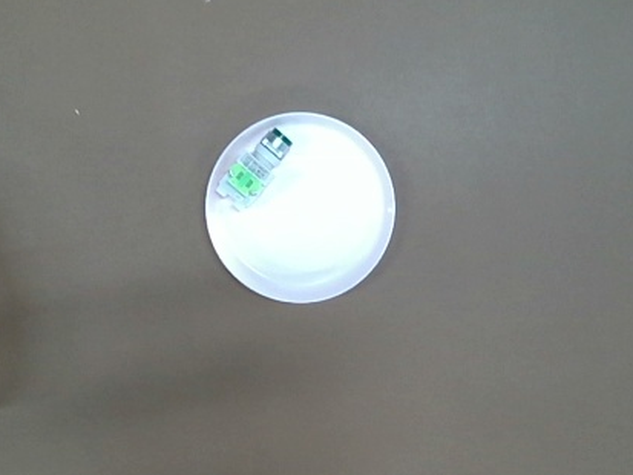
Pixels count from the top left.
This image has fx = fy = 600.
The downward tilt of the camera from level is 85 deg.
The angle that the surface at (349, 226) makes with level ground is 4 deg.
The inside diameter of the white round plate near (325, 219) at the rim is 0.174m.
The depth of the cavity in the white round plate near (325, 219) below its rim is 0.013m.
